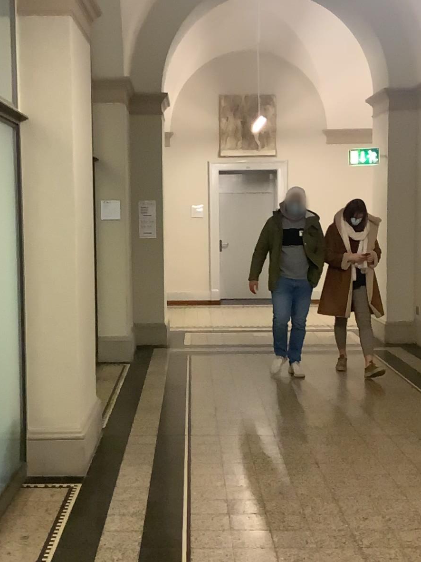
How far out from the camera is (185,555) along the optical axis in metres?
3.54

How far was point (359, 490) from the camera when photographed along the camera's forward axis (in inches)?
171

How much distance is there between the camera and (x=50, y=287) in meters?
4.59

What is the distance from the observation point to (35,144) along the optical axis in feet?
14.6

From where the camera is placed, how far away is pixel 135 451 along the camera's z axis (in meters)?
5.01

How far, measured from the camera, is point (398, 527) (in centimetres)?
386

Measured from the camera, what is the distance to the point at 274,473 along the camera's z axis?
15.1 feet

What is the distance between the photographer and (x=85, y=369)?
16.3 ft

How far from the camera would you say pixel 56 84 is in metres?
4.58
